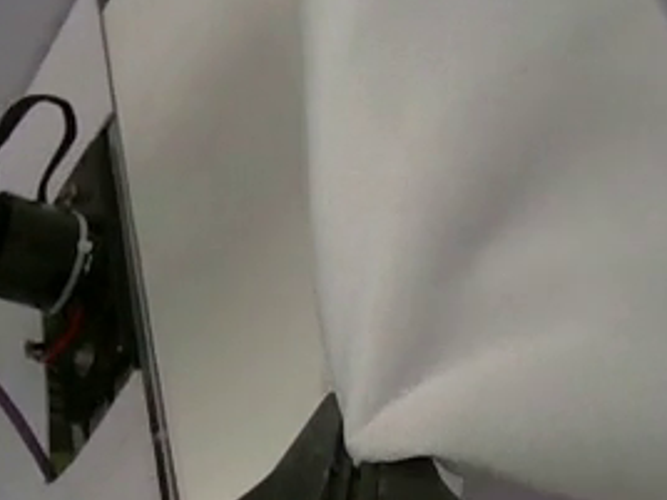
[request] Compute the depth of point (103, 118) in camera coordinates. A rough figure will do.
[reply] roughly 27 in
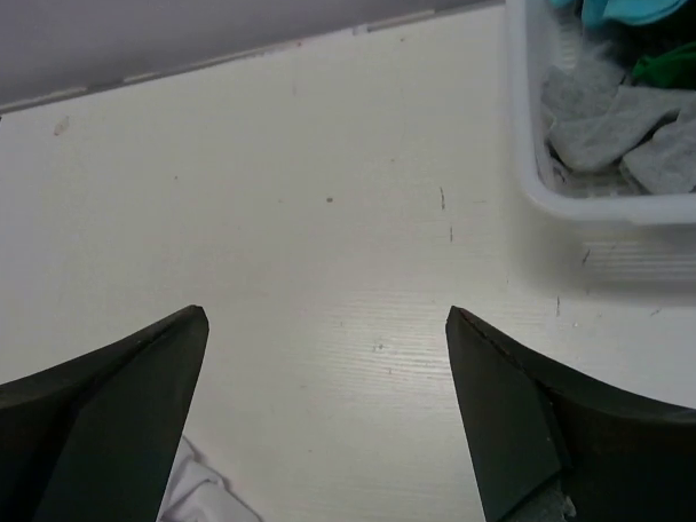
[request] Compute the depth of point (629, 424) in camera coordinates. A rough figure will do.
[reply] roughly 2 in
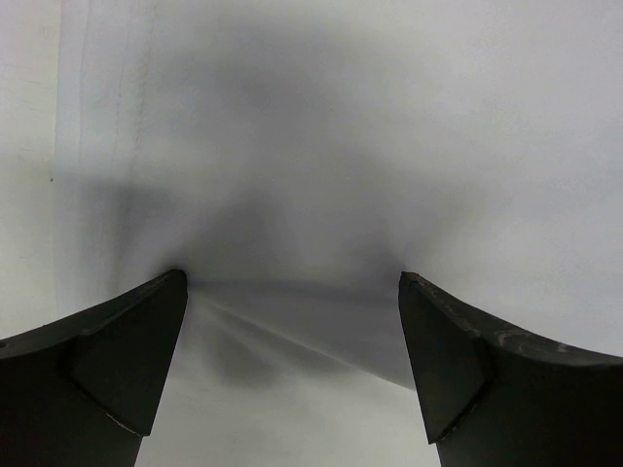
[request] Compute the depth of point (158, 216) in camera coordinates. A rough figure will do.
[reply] roughly 6 in
